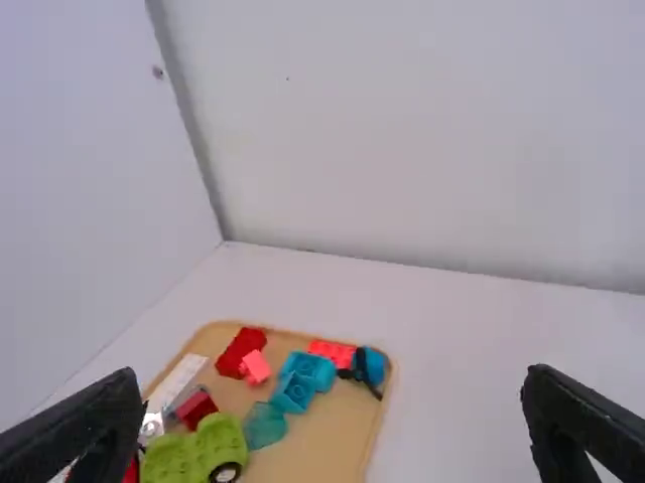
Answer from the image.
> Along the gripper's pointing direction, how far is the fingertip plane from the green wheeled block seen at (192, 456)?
167 mm.
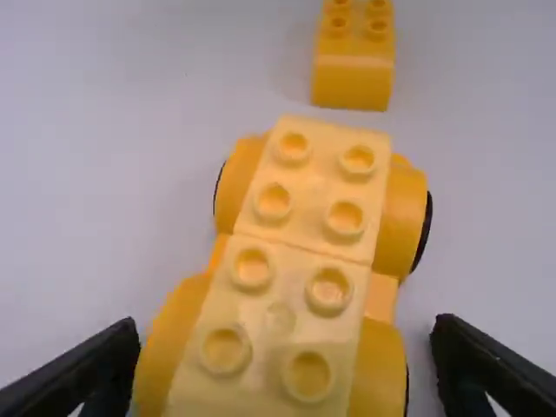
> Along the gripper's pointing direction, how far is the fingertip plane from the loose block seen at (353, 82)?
77 mm.
